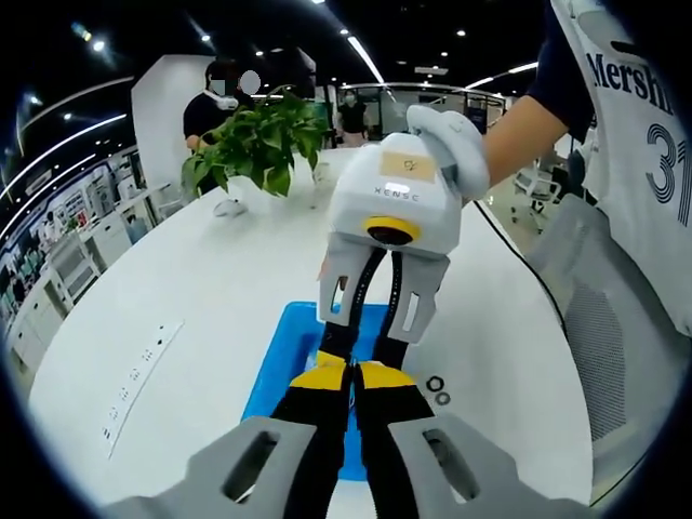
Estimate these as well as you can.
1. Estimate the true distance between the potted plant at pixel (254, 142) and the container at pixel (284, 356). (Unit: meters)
0.438m
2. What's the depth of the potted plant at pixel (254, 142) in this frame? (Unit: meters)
0.422m
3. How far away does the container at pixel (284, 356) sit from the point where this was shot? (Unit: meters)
0.214m
